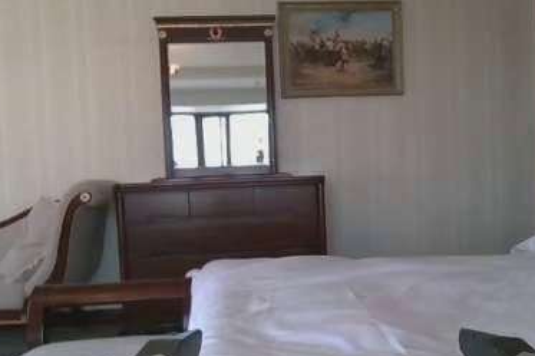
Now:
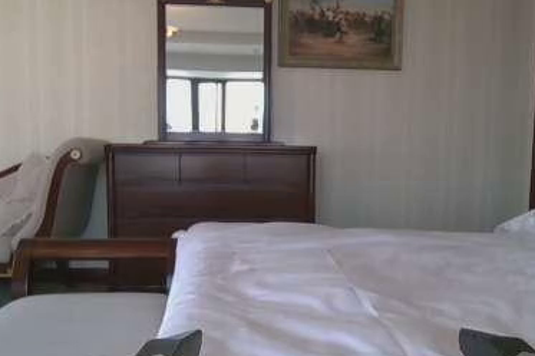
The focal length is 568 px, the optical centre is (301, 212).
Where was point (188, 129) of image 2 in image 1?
[195, 165]
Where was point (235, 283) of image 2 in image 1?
[256, 324]
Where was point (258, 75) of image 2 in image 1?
[262, 107]
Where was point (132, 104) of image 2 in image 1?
[139, 143]
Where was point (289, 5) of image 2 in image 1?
[289, 37]
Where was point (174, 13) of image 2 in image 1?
[176, 52]
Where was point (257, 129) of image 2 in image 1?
[263, 161]
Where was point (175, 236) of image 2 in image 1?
[189, 275]
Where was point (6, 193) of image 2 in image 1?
[17, 238]
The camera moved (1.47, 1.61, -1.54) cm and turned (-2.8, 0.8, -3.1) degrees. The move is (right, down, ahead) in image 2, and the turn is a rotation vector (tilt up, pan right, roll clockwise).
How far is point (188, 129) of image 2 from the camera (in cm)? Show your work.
Match in image 1: (195, 165)
Lens distortion: small
Corrected for the turn = (195, 165) rotated by (2.8, -0.8, 3.1) degrees = (190, 131)
Parallax in x = 190 - 188 = 2 px, too small to triangulate
Estimated depth ≈ 351.5 cm
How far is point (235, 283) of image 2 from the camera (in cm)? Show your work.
Match in image 1: (256, 324)
Lens distortion: small
Corrected for the turn = (256, 324) rotated by (2.8, -0.8, 3.1) degrees = (243, 293)
Parallax in y = 293 - 283 = 10 px
Pixels from centre = 293 - 212 = 81 px
Depth = (focal length · move down - pixels from centre · move ahead) / parallax = (568 · 1.61 - 81 · (-1.54)) / 10 = (914.48 - (-124.74)) / 10 = 1039.22 / 10 = 103.9 cm
